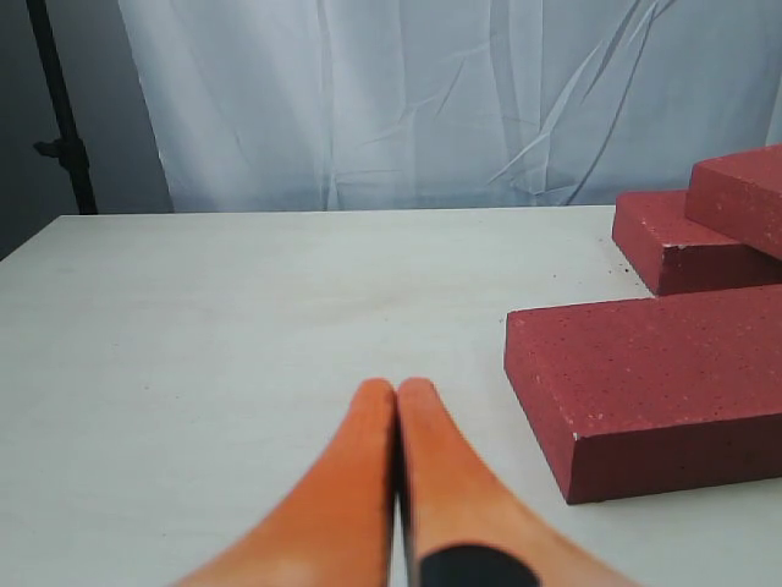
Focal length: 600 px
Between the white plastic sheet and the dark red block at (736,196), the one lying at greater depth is the white plastic sheet.
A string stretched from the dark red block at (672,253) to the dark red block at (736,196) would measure 6.7 cm.
